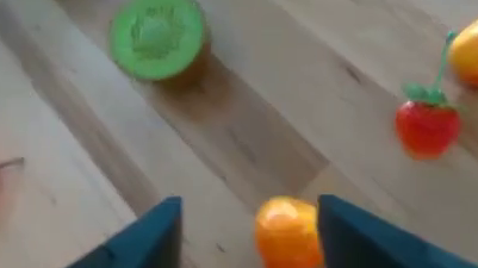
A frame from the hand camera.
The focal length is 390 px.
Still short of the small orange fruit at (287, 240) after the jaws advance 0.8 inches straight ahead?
yes
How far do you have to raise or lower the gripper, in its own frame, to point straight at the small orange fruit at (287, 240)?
The gripper should go 1.3 inches down.
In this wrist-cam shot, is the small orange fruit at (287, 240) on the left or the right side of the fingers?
It's right for the small orange fruit at (287, 240).
